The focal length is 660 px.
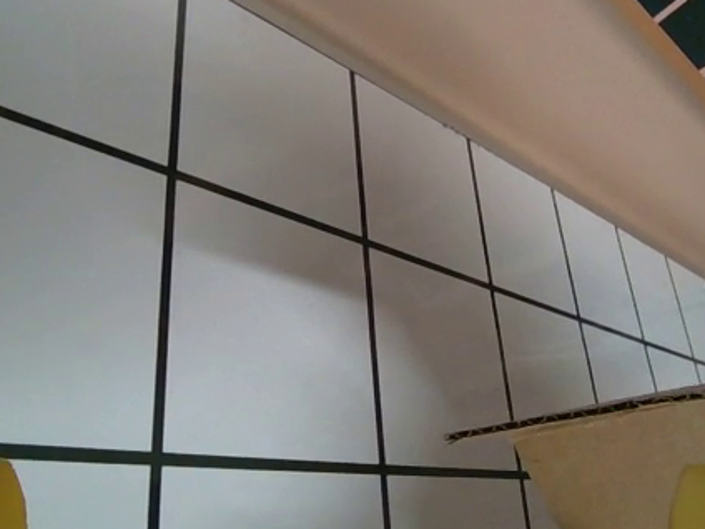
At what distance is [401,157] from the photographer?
34.8cm

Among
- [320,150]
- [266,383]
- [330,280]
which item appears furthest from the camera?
[320,150]

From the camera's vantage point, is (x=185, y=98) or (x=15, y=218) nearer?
(x=15, y=218)

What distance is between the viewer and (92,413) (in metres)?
0.189

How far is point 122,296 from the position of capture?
0.682ft

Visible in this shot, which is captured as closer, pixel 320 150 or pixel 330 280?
pixel 330 280

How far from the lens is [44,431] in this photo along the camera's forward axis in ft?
0.583

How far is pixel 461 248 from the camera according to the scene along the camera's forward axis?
0.361 m

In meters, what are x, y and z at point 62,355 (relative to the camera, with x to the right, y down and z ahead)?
(-0.084, 0.026, 0.188)

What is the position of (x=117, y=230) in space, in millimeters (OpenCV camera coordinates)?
(-77, -11, 214)

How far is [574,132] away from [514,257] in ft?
0.414

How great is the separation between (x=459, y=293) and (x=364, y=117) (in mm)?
104

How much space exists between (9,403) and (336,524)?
12.2 cm

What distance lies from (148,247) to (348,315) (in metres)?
0.093

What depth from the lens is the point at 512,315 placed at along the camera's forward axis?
0.375 metres

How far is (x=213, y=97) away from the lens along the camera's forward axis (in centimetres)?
26.4

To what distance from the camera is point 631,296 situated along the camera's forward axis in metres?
0.513

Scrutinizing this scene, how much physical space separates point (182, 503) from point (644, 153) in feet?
1.432

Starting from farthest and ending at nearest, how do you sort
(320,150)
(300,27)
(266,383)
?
1. (300,27)
2. (320,150)
3. (266,383)

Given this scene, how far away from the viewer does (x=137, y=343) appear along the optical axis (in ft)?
0.676

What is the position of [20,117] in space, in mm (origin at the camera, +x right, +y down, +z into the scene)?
(-104, -46, 202)

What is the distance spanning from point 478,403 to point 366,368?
7.8 cm

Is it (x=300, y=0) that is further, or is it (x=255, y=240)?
(x=300, y=0)
